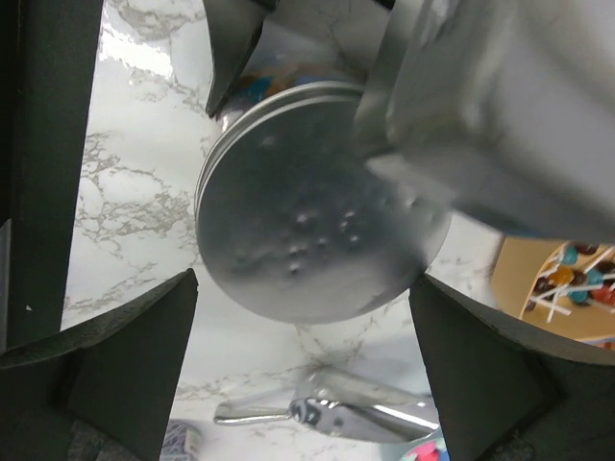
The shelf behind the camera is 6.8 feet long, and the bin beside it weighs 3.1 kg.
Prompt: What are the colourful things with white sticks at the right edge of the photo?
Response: Lollipops

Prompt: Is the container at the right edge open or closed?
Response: It is open, with its contents showing.

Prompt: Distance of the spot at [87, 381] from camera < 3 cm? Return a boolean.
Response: False

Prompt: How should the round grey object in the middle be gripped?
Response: By its opposite sides, firmly but gently

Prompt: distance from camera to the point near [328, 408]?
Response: 28.8 cm

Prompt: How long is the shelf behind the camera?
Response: The shelf behind the camera is 6.8 feet long.

